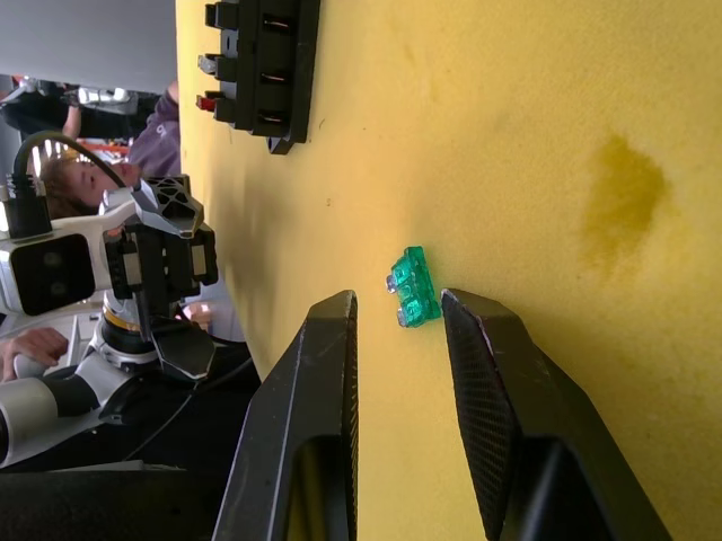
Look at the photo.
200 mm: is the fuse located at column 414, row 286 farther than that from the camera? no
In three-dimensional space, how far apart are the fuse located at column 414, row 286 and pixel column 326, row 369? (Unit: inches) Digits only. 1.8
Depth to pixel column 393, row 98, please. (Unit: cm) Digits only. 11.8
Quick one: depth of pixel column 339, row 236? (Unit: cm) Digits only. 15.6
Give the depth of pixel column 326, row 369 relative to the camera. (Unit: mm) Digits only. 69
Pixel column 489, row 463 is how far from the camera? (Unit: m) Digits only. 0.074
